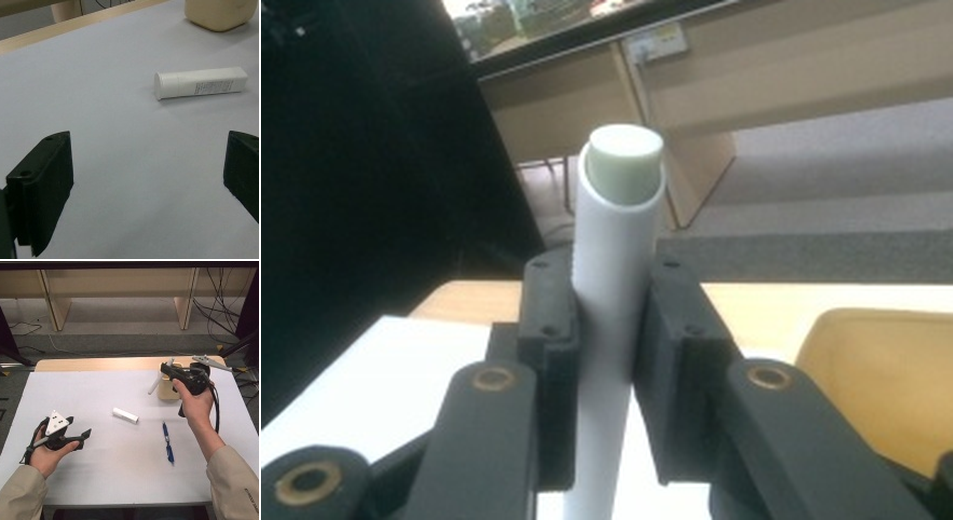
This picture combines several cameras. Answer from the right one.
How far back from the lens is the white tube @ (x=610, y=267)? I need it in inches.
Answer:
3.3 in.
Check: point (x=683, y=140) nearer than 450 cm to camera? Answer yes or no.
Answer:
Yes.
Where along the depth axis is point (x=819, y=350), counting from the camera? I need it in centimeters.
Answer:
Roughly 21.3 cm.
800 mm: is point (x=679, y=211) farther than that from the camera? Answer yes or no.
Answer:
Yes.
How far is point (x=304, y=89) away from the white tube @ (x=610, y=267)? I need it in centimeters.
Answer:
~142.0 cm
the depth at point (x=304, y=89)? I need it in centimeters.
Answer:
Roughly 122.0 cm from the viewpoint.
